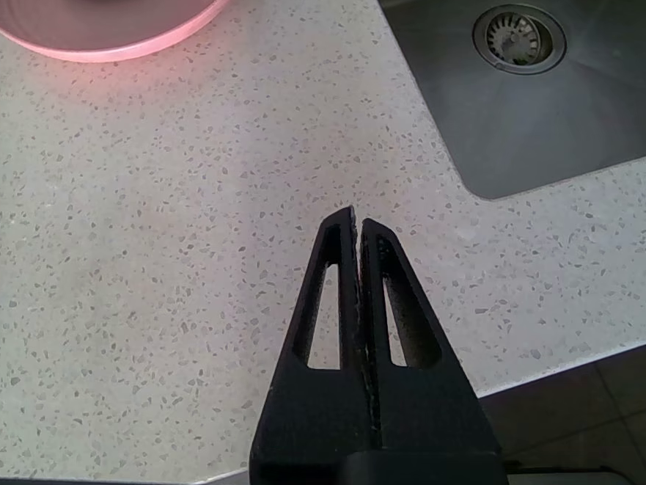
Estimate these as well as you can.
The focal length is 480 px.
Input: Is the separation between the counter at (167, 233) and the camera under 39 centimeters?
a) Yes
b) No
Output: a) Yes
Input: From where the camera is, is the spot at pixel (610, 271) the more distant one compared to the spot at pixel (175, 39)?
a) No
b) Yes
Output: a) No
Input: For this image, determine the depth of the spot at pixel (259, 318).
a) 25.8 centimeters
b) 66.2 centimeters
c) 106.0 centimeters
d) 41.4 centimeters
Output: a) 25.8 centimeters
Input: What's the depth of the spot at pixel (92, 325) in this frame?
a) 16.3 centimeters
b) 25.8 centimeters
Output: b) 25.8 centimeters
